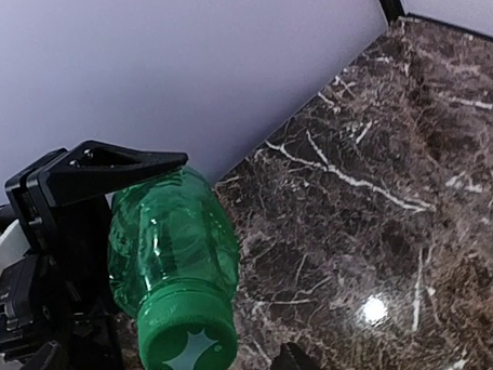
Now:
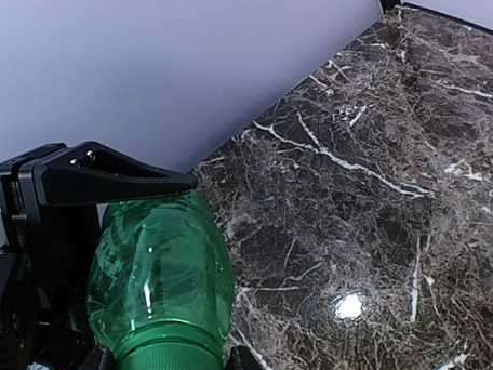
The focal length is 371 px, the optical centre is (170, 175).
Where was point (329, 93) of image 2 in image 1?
[336, 111]
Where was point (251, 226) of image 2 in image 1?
[265, 243]
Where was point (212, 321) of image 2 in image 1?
on the gripper
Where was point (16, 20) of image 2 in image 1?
[35, 58]
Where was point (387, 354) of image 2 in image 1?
[391, 361]
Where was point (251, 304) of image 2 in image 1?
[266, 317]
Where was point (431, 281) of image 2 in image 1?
[433, 292]
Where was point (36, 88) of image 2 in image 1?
[57, 120]
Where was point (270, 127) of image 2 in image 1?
[282, 146]
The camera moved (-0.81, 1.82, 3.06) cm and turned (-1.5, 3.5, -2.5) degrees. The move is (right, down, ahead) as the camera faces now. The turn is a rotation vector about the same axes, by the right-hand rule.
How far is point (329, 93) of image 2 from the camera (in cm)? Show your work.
Same point in image 1: (336, 111)
Lens distortion: too large to triangulate
Depth ≈ 48.9 cm
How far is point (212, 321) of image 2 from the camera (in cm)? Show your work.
Same point in image 1: it moves with the camera, so can't triangulate
Depth ≈ 10.3 cm
